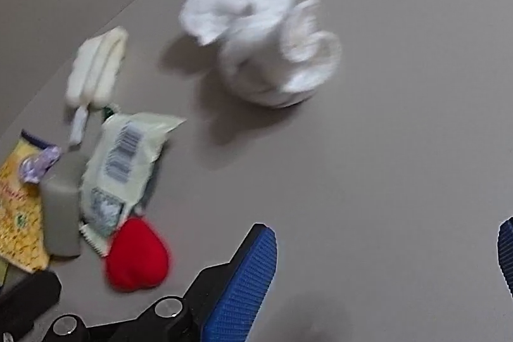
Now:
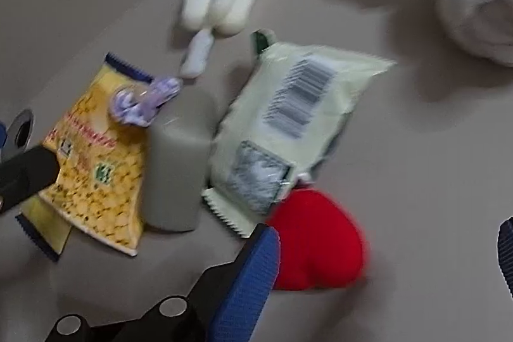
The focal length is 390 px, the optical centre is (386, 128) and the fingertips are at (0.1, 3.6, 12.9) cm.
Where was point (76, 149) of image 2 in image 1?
[3, 204]
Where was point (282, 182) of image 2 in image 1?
[120, 214]
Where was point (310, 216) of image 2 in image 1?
[133, 237]
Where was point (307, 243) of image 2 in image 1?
[130, 257]
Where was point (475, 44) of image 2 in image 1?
[246, 94]
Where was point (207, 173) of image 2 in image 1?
[79, 213]
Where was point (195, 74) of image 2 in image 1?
[77, 142]
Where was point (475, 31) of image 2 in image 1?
[241, 84]
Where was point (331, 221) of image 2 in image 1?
[142, 238]
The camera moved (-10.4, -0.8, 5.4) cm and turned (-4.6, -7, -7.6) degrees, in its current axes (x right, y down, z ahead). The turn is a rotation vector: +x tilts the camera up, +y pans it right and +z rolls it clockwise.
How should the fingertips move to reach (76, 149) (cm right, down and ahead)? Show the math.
Same point in image 1: (3, 204)
Lens distortion: too large to triangulate
Depth ~ 17.8 cm
Right of the camera ~ -18.5 cm
Down from the camera ~ 1.2 cm
From the fingertips = (right, down, depth) - fingertips = (-18.5, 1.2, 17.8) - (0.1, 3.6, 12.9) = (-18.6, -2.4, 4.9) cm
Between the fingers? no
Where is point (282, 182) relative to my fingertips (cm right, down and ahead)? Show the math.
Same point in image 1: (120, 214)
Lens distortion: too large to triangulate
Depth ~ 17.4 cm
Right of the camera ~ -4.8 cm
Down from the camera ~ 2.5 cm
From the fingertips = (right, down, depth) - fingertips = (-4.8, 2.5, 17.4) - (0.1, 3.6, 12.9) = (-4.9, -1.1, 4.5) cm
Between the fingers? no
